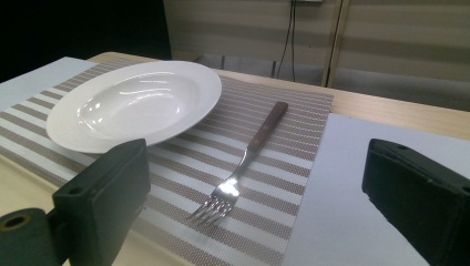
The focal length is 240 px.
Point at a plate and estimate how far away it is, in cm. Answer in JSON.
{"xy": [133, 105], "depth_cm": 34.0}
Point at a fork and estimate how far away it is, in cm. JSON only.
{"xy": [244, 161], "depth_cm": 25.1}
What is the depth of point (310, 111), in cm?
31.4
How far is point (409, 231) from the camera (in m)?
0.071
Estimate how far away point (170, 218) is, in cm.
20.5
